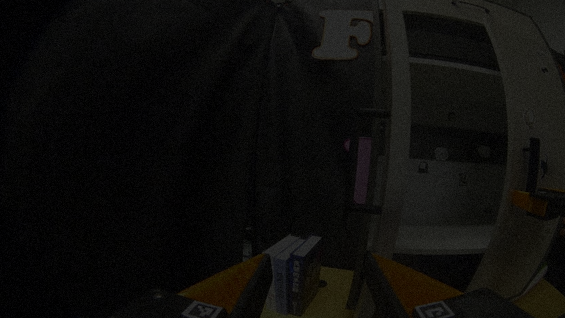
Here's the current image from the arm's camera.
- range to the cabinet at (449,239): 35.0 centimetres
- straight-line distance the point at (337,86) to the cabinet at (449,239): 66.2 centimetres
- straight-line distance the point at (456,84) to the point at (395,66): 46.4 centimetres
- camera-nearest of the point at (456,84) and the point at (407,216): the point at (456,84)
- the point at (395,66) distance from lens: 13.4 centimetres
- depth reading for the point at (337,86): 72.4 centimetres
